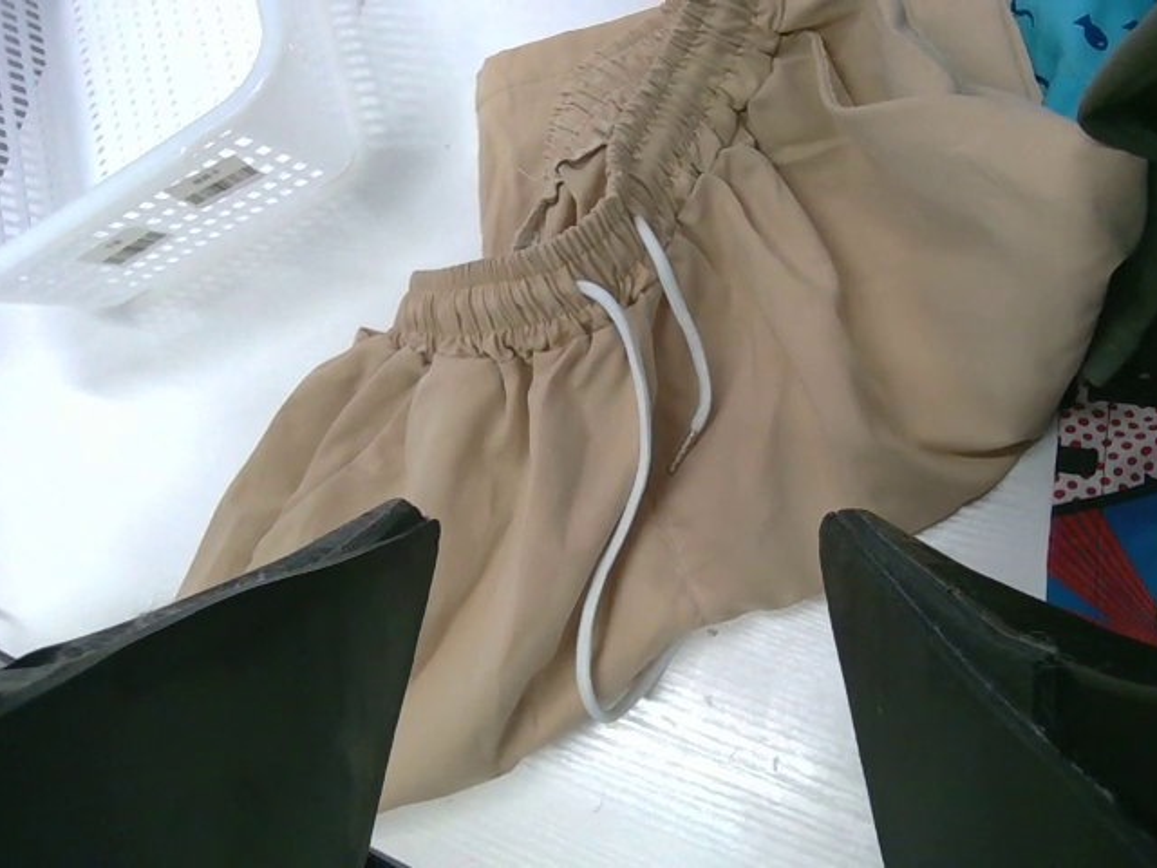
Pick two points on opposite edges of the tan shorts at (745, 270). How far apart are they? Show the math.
Real size ≈ 35.1 cm
Opposite edges: (261, 563), (1036, 95)
Size in pixels = √((1036 - 261)² + (563 - 95)²) = 905 px
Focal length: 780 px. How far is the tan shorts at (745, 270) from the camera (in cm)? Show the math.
Distance = focal length × real size / size in pixels = 780 × 35.1 / 905 = 30.3 cm
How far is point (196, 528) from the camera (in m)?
0.430
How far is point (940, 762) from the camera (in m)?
0.093
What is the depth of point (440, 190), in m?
0.419
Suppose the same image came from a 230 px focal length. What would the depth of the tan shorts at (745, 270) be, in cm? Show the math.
Distance = focal length × real size / size in pixels = 230 × 35.1 / 905 = 8.9 cm
